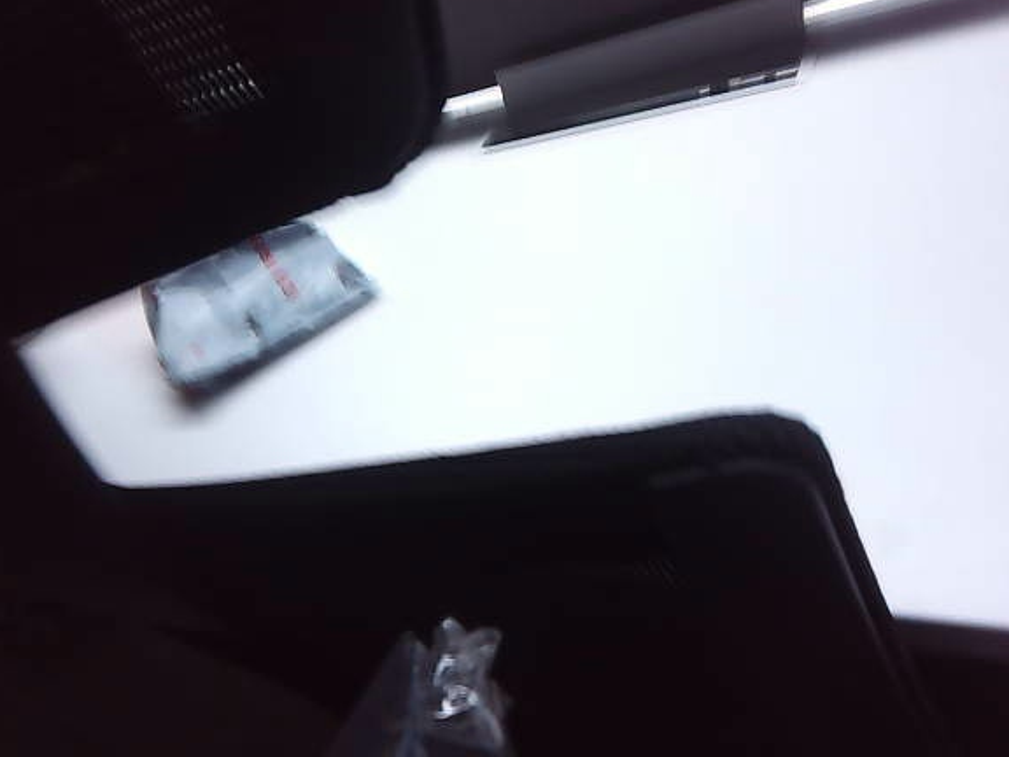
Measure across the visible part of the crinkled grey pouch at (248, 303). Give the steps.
Real size: about 21.8 cm
Edge pixels: (156, 345), (347, 260)
Size in pixels = sqrt((347 - 156)^2 + (345 - 260)^2) = 209 px
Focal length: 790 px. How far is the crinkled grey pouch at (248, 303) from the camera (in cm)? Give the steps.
Distance from the camera = focal length * real size / size in pixels = 790 * 21.8 / 209 = 82.4 cm
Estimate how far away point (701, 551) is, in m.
0.180
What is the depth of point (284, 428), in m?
0.696
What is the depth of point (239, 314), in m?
0.836
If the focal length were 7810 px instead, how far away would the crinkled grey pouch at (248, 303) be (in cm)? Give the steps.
Distance from the camera = focal length * real size / size in pixels = 7810 * 21.8 / 209 = 814.6 cm
